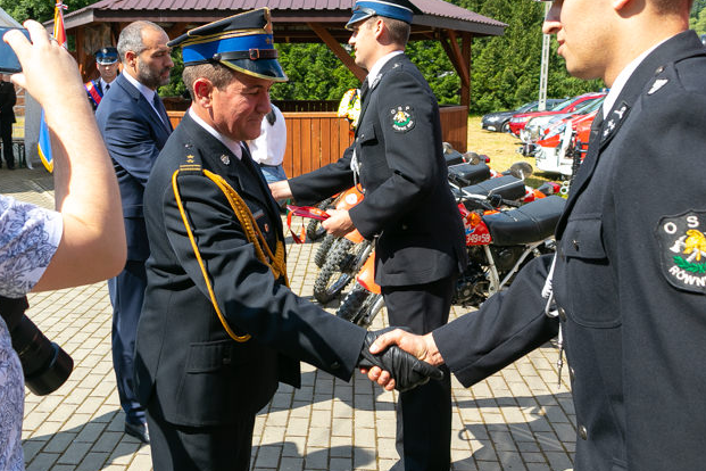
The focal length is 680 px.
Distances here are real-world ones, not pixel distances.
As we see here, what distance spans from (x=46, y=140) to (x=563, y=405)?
11.7ft

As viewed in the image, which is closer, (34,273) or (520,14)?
(34,273)

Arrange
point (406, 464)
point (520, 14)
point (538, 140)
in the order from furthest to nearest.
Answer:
point (520, 14)
point (538, 140)
point (406, 464)

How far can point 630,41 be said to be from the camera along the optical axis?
1505mm

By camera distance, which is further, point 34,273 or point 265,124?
point 265,124

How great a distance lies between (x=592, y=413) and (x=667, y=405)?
27 centimetres

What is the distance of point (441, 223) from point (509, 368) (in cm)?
239

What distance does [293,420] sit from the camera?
169 inches

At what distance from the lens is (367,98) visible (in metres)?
3.26

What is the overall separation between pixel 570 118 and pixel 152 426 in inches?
596

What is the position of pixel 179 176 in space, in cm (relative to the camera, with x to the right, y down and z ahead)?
(-54, -18, 210)

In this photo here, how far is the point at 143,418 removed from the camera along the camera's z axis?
3.97m

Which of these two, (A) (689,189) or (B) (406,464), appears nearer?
(A) (689,189)

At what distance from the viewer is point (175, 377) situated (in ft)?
7.08

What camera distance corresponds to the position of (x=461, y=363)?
211cm

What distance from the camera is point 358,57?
348 cm

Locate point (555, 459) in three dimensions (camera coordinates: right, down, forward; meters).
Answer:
(1.11, 1.22, 3.89)

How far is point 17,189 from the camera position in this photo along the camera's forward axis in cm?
1279

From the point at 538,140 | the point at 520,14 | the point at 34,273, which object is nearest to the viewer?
the point at 34,273

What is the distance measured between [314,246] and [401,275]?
232 inches

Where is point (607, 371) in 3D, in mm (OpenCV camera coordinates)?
(512, 273, 1429)

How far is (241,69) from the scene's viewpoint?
2235 millimetres

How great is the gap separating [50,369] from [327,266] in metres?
4.19
